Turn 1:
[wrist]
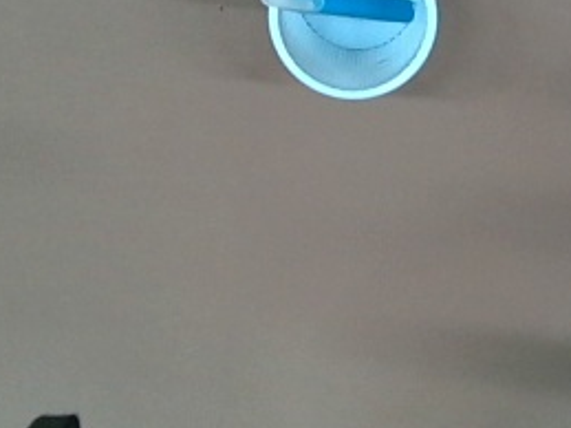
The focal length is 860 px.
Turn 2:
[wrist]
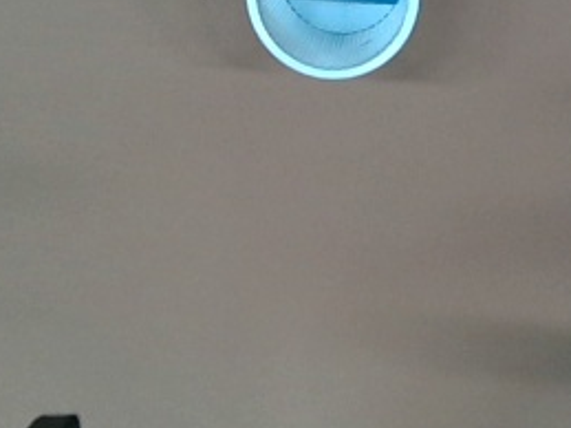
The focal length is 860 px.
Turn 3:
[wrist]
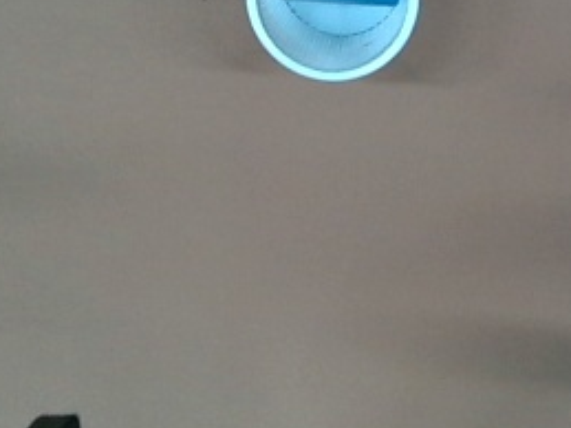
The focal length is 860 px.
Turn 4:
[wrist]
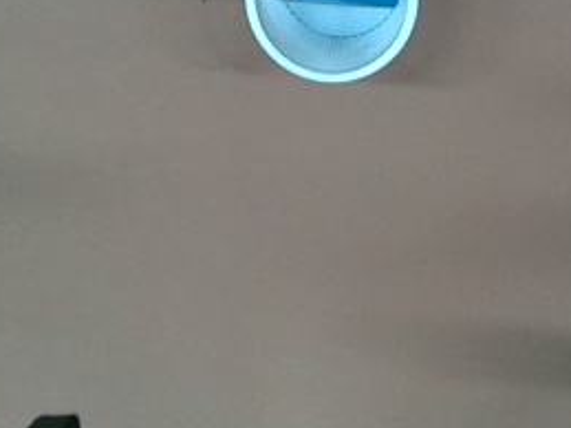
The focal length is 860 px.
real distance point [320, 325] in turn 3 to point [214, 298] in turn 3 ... 8 centimeters
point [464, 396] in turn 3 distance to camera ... 63 centimeters
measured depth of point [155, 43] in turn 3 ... 56 centimeters
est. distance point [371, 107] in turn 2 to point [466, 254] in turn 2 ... 13 centimeters
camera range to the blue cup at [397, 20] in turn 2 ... 48 centimeters
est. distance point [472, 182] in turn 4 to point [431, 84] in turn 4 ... 7 centimeters
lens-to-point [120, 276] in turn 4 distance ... 63 centimeters
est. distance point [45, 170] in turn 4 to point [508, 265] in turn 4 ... 32 centimeters
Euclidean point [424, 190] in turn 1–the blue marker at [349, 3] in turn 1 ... 16 centimeters
